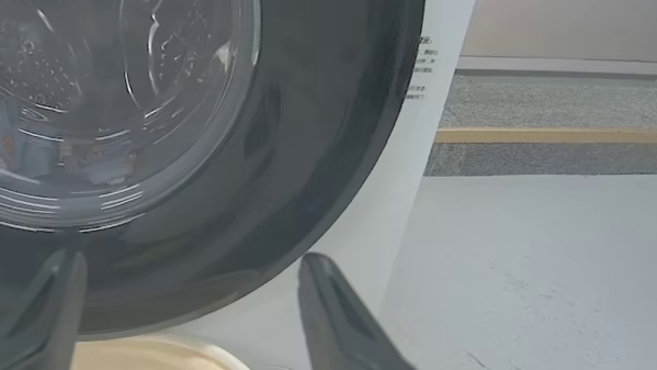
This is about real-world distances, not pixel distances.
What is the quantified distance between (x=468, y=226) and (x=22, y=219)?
90.0 cm

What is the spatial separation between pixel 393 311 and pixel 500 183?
1.748 feet

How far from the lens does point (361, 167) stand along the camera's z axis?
1.267ft

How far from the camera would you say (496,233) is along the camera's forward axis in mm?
1119

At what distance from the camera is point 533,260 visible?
106.4cm

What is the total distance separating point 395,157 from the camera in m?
0.451

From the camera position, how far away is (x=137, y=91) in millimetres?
394

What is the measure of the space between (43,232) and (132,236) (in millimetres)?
69

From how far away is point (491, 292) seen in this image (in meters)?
0.965

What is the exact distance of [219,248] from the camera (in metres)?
0.402

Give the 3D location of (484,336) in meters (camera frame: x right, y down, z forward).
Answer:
(0.231, 0.232, 0.873)

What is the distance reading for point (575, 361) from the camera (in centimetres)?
86.3

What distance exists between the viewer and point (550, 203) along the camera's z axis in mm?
1246

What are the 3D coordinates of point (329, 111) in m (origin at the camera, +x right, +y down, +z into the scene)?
(0.000, -0.048, 0.366)

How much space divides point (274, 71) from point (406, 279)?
660 mm

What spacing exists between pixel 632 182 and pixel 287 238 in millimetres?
1211

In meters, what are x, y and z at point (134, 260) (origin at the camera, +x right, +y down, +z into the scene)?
(-0.149, 0.059, 0.396)

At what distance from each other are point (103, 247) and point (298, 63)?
0.663 feet
